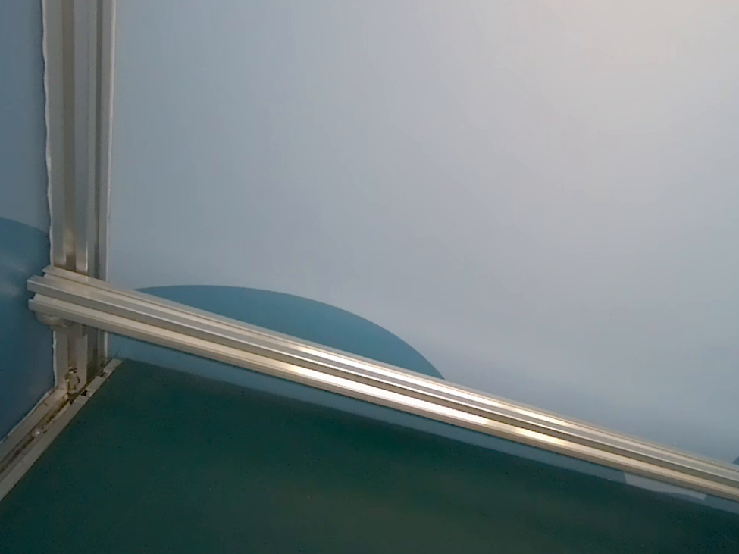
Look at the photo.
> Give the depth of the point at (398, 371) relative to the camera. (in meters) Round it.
Close to 0.52 meters.
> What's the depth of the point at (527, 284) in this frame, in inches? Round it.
Depth: 20 inches.
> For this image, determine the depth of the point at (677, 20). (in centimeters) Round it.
The camera is 38 centimeters from the point at (677, 20).
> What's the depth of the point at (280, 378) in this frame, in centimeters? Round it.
57 centimeters from the camera.
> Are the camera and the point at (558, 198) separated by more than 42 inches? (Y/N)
N
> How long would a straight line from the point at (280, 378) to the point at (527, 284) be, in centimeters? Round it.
That's roughly 28 centimeters.
